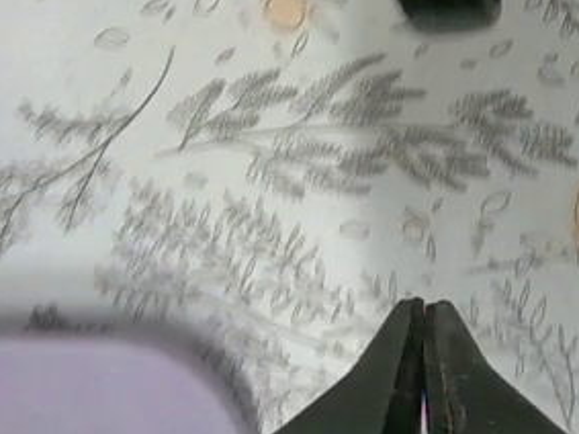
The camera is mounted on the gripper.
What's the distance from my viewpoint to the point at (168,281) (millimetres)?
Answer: The point at (168,281) sits about 245mm away.
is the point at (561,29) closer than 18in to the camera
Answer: yes
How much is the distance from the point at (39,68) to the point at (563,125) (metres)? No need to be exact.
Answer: About 0.15m apart.
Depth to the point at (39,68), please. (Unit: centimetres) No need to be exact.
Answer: Roughly 24cm.
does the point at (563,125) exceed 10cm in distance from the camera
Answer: yes
